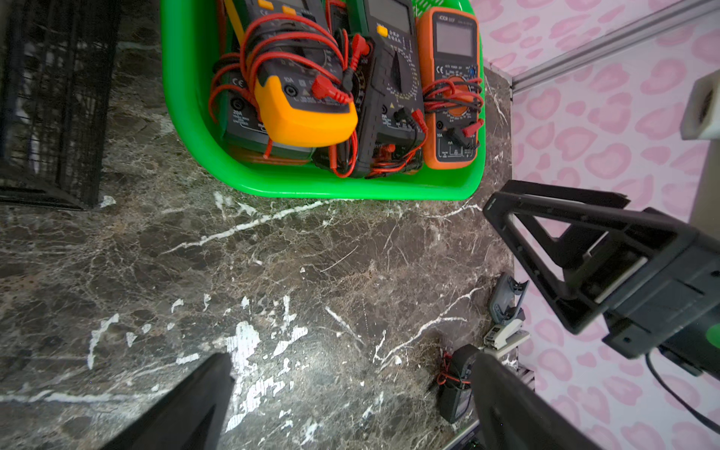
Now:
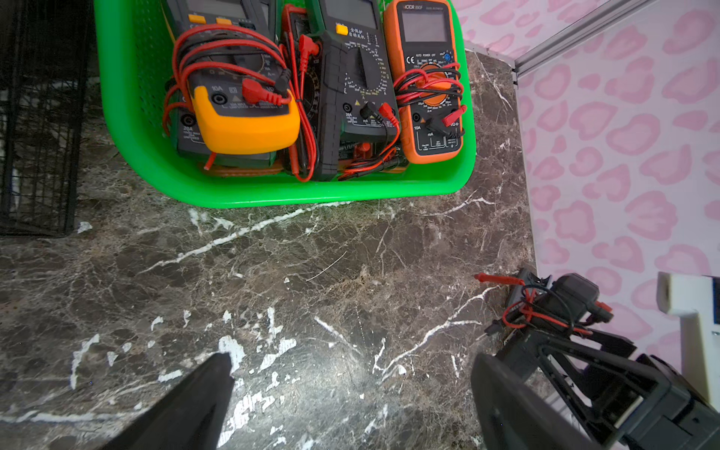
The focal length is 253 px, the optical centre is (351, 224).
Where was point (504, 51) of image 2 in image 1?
[504, 68]
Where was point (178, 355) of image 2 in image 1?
[197, 339]
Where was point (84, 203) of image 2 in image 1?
[109, 176]
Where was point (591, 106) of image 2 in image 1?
[575, 130]
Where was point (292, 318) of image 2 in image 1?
[305, 307]
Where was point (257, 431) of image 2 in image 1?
[267, 414]
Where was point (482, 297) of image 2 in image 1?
[469, 296]
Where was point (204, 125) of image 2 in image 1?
[275, 115]
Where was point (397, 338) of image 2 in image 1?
[396, 331]
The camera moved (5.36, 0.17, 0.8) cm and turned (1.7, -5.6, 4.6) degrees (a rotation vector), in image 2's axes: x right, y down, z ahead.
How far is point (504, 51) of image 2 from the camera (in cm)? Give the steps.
Match in image 1: (504, 68)
Lens distortion: small, but non-square pixels can throw off triangulation
Estimated depth ≈ 59.1 cm
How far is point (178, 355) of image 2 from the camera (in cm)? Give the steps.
Match in image 1: (197, 339)
Lens distortion: small, but non-square pixels can throw off triangulation
Estimated depth ≈ 25.0 cm
